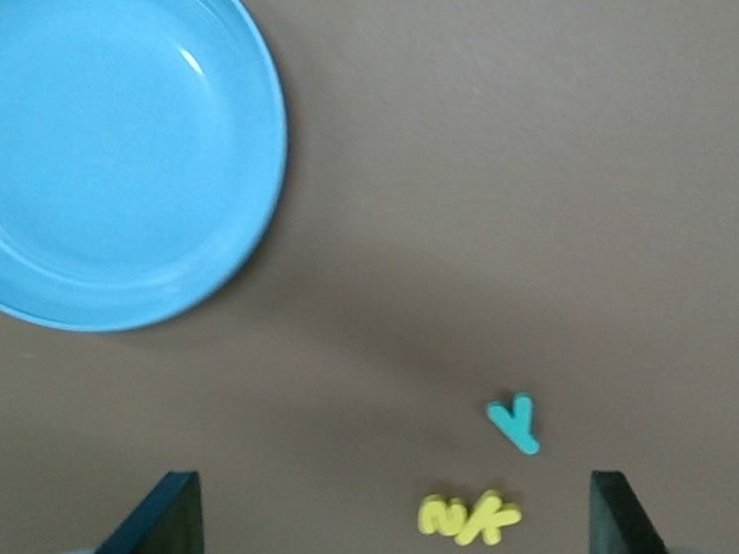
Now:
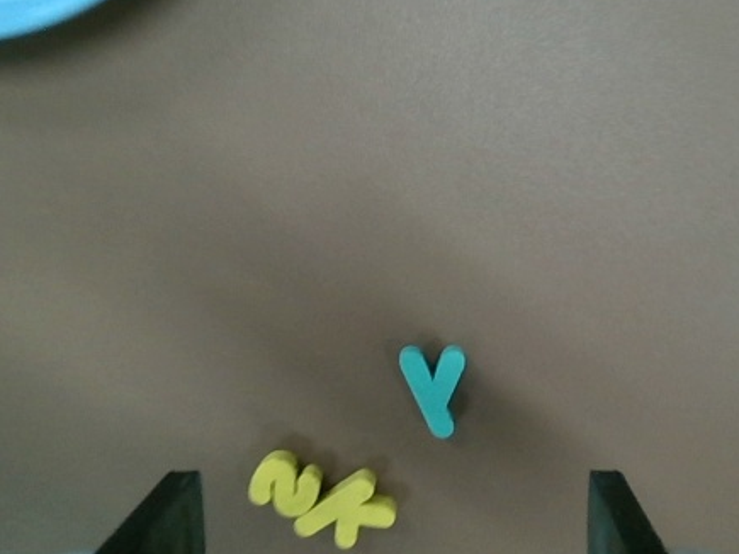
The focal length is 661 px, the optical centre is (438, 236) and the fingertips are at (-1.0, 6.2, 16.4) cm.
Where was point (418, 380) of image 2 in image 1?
[503, 422]
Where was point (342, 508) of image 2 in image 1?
[483, 520]
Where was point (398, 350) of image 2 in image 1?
[484, 407]
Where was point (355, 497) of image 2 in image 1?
[490, 509]
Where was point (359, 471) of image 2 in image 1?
[486, 492]
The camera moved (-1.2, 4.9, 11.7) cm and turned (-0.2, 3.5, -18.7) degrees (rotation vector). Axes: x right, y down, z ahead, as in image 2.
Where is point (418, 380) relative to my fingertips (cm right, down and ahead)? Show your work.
In image 1: (503, 422)
Lens distortion: small
With the camera's turn undone = (503, 422) rotated by (0.2, -3.5, 18.7) degrees = (401, 424)
Parallax in y = 424 − 380 = 44 px
Pixels from centre = 424 − 236 = 188 px
Depth = (focal length × move down − pixels from centre × move ahead) / parallax = (661 × 4.9 − 188 × 11.7) / 44 = (3238.9 − 2199.6) / 44 = 1039.3 / 44 = 23.6 cm
Right of the camera = (x − centre x) × depth / focal length = (418 − 438) × 23.6 / 661 = -0.7 cm
Down from the camera = (y − centre y) × depth / focal length = (380 − 236) × 23.6 / 661 = 5.1 cm
From the fingertips = (right, down, depth) − fingertips = (-0.7, 5.1, 23.6) − (-1.0, 6.2, 16.4) = (0.3, -1.1, 7.2) cm
Would closing now pinch that exact spot? no
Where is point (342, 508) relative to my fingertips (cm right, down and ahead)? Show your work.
In image 1: (483, 520)
Lens distortion: small
With the camera's turn undone = (483, 520) rotated by (0.2, -3.5, 18.7) degrees = (350, 511)
Parallax in x = 350 − 342 = 8 px, too small to triangulate
Estimated depth ≈ 24.2 cm
Right of the camera = (x − centre x) × depth / focal length = (342 − 438) × 24.2 / 661 = -3.5 cm
Down from the camera = (y − centre y) × depth / focal length = (508 − 236) × 24.2 / 661 = 10.0 cm
From the fingertips = (right, down, depth) − fingertips = (-3.5, 10.0, 24.2) − (-1.0, 6.2, 16.4) = (-2.5, 3.8, 7.8) cm
Would closing now pinch that exact spot? no
